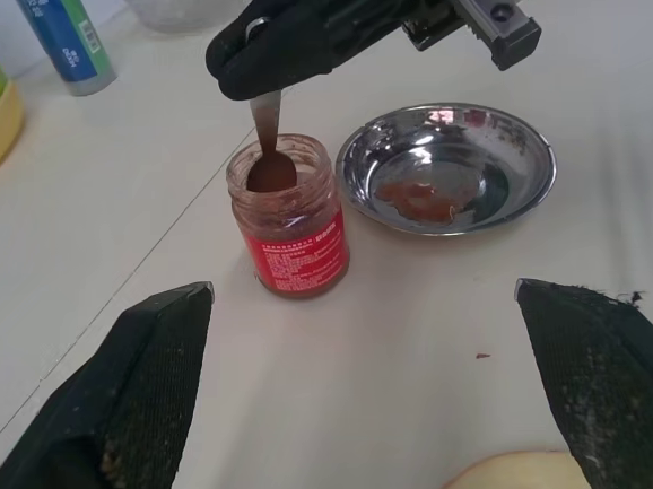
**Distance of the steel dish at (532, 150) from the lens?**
~29.6 cm

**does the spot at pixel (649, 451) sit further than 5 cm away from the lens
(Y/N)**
Y

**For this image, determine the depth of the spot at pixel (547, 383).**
~8.8 cm

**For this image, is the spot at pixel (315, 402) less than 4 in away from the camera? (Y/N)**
N

